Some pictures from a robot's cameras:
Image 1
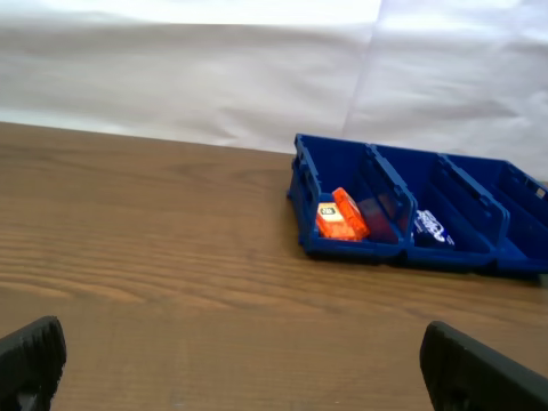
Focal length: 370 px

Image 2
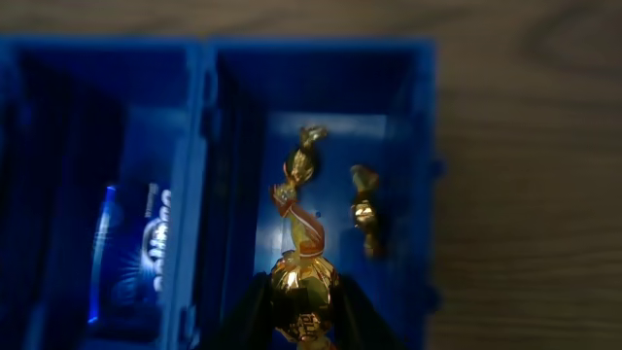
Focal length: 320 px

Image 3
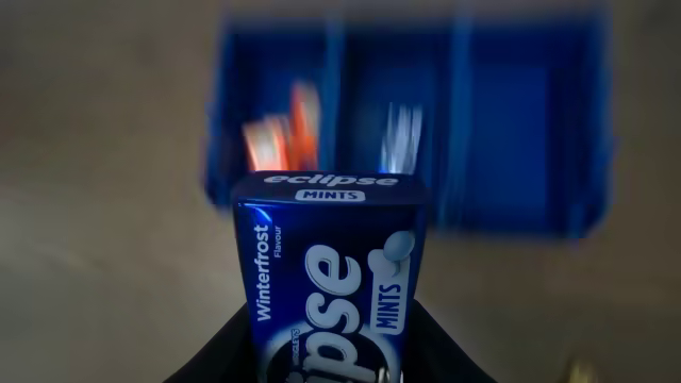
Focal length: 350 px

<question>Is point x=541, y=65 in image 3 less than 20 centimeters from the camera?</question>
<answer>No.</answer>
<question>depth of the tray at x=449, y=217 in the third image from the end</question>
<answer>Approximately 47.0 centimeters.</answer>
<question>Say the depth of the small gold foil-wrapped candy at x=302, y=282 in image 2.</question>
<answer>Approximately 8.2 centimeters.</answer>
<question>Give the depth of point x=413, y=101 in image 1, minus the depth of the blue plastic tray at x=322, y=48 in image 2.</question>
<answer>47.2 centimeters.</answer>
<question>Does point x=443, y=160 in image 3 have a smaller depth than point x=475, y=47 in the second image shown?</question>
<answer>No.</answer>
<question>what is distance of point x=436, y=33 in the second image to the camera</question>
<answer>Approximately 21.4 centimeters.</answer>
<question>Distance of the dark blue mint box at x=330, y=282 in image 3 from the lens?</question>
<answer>Approximately 6.2 centimeters.</answer>
